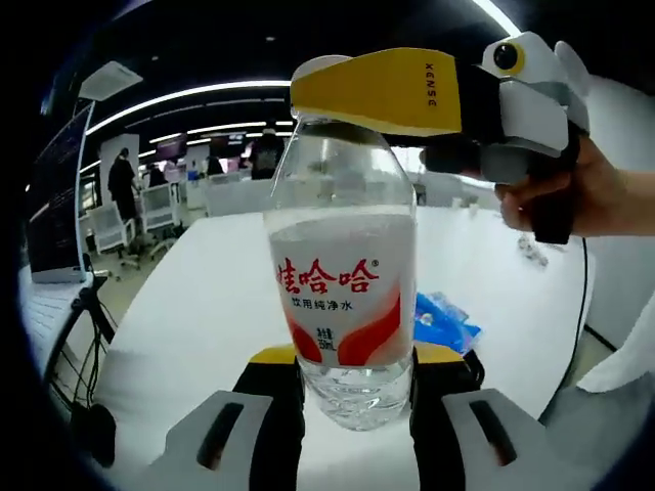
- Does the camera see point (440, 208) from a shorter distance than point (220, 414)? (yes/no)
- no
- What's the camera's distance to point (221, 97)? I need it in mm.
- 3174 mm
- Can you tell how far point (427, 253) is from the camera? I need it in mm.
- 643 mm
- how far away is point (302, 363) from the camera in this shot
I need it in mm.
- 80 mm
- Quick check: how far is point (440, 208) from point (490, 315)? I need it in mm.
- 1170 mm
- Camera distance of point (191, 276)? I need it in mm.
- 433 mm
